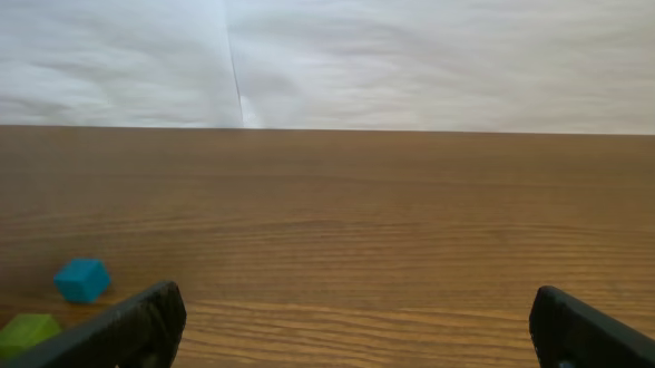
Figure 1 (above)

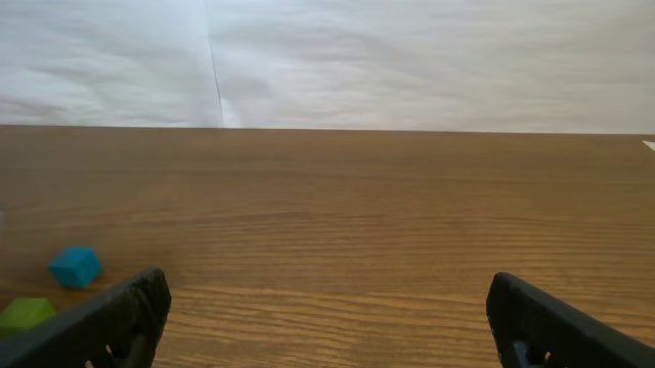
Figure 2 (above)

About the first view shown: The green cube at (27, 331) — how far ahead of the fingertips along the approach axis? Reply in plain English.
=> Counting only the direction the gripper points, the green cube at (27, 331) is ahead of the jaw tips by 10.5 centimeters.
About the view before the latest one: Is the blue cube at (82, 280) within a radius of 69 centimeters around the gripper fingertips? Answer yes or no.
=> yes
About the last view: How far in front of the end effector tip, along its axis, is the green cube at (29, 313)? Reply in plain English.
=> Ignoring sideways offset, the green cube at (29, 313) is ahead of the fingertips along the gripper's axis by 10.7 centimeters.
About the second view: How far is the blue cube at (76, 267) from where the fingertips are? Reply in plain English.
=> The gap between the jaw tips and the blue cube at (76, 267) is about 31.9 centimeters.
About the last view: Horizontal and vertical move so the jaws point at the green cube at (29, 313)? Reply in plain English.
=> Pointing the fingers straight at the green cube at (29, 313) calls for a shift of 23.6 centimeters to the left and 13.8 centimeters down.
